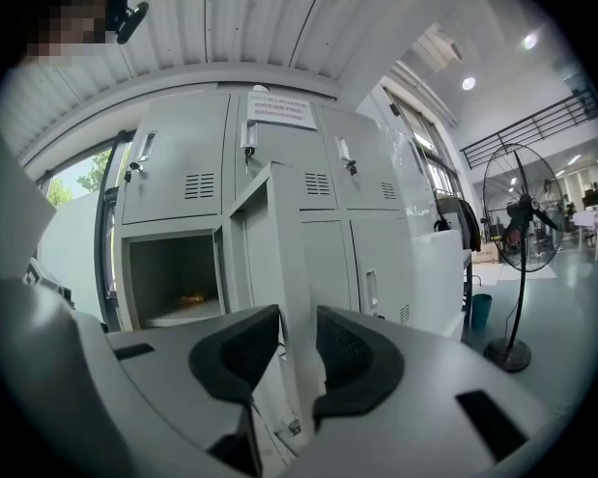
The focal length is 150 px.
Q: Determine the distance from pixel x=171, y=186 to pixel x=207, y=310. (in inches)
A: Roughly 13.3 inches.
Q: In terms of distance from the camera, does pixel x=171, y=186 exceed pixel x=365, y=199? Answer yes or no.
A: No.
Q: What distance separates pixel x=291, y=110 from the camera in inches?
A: Roughly 14.8 inches.
